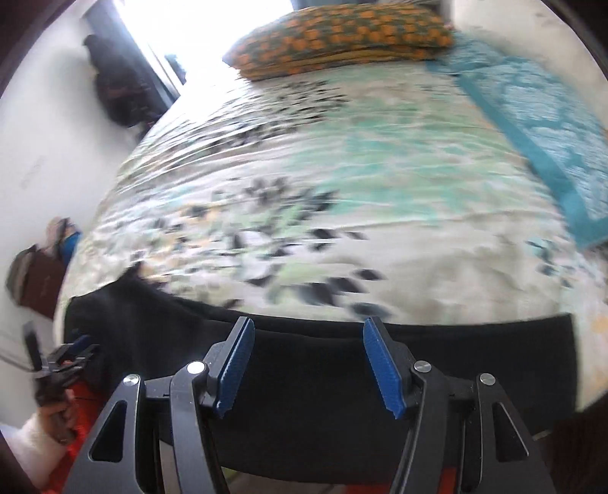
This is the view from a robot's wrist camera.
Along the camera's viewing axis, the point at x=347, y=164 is 0.390 m out.
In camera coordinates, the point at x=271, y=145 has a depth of 0.488 m.
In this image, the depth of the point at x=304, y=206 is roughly 0.362 m.
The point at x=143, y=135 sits 1.962 m from the camera.
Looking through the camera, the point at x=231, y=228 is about 0.377 m away.
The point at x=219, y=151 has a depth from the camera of 0.535 m.
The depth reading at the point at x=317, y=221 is 0.339 m.
